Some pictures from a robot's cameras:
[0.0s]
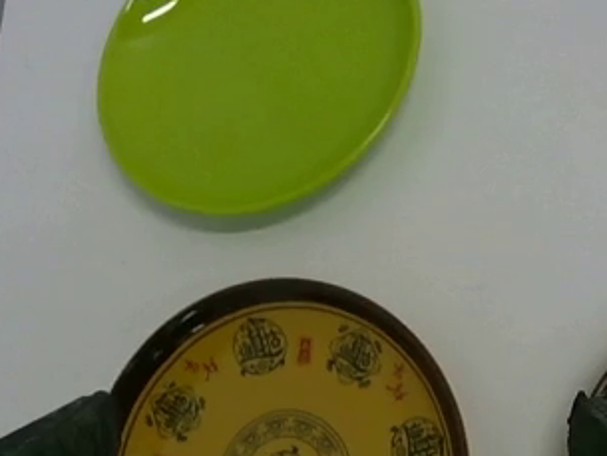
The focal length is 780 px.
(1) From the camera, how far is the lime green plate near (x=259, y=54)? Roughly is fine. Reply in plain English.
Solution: It's 36 centimetres away.
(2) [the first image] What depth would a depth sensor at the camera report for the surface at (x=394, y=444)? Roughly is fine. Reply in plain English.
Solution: 28 centimetres.
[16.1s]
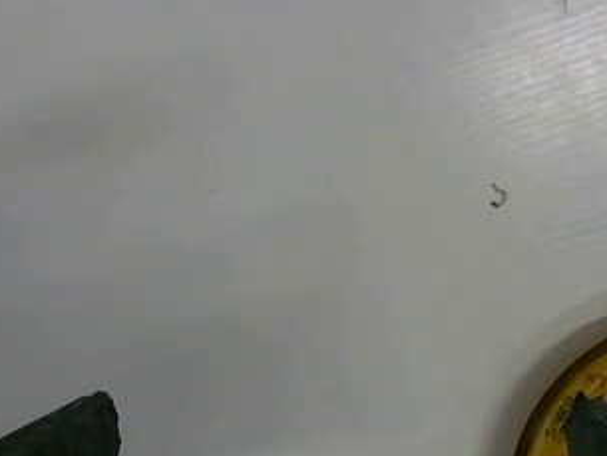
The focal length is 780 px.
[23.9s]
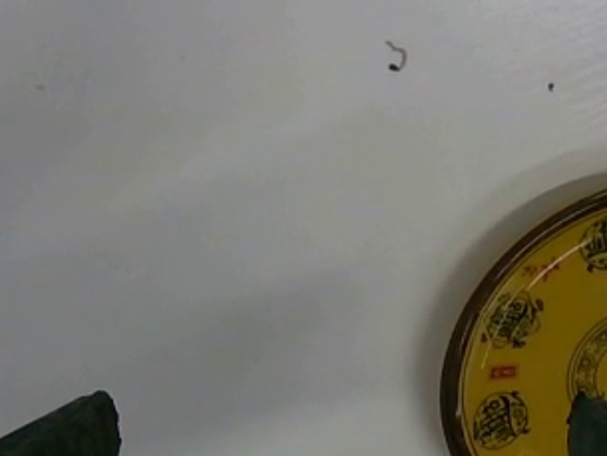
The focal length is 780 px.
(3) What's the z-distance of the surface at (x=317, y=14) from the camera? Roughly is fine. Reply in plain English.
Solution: Roughly 24 centimetres.
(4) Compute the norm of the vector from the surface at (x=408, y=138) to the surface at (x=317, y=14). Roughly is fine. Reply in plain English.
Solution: 5 centimetres
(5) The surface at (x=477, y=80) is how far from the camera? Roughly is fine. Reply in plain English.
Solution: I'd say 24 centimetres.
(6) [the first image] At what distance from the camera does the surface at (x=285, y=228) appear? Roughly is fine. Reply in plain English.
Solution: About 33 centimetres.
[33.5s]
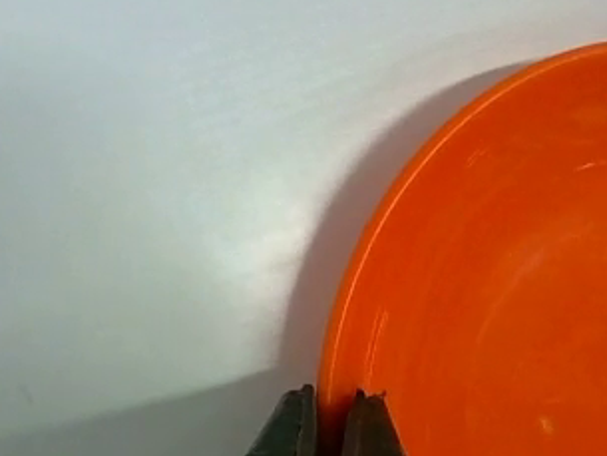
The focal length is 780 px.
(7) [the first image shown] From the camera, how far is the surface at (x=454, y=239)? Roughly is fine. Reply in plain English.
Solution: The depth is 30 centimetres.
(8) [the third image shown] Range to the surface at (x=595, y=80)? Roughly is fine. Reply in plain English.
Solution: 24 centimetres or so.
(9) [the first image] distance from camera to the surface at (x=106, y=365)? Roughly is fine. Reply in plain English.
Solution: Depth: 34 centimetres.
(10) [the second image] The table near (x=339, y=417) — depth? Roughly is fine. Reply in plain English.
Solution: 32 centimetres or so.
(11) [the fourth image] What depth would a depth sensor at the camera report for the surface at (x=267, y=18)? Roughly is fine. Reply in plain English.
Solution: It's about 15 centimetres away.
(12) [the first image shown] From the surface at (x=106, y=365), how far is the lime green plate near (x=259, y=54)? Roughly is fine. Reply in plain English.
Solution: I'd say 15 centimetres.
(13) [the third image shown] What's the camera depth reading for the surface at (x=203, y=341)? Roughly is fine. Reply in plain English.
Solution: About 28 centimetres.
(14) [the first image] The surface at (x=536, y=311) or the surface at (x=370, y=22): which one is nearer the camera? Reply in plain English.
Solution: It's the surface at (x=536, y=311).
